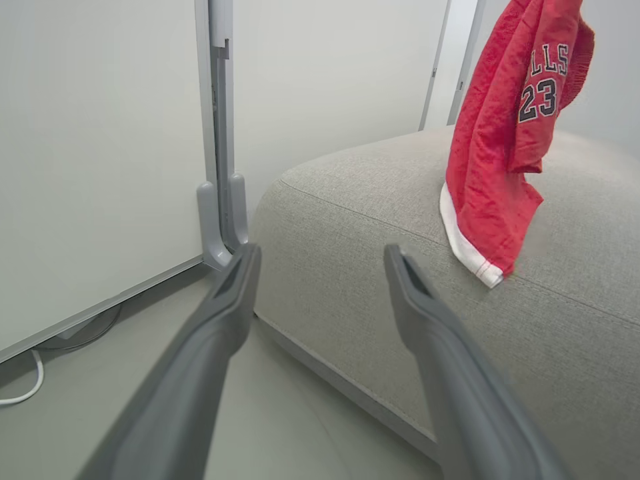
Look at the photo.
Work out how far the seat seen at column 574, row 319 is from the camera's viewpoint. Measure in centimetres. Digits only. 25.2
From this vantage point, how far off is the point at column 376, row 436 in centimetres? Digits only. 48.5
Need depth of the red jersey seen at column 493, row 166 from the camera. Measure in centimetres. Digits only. 29.7
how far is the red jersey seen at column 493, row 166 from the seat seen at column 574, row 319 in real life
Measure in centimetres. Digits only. 14.8
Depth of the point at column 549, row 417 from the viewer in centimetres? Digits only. 26.8
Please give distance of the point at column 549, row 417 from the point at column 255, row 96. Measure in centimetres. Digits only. 69.1
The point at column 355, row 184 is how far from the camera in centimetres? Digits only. 40.3
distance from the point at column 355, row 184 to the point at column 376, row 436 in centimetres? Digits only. 37.5
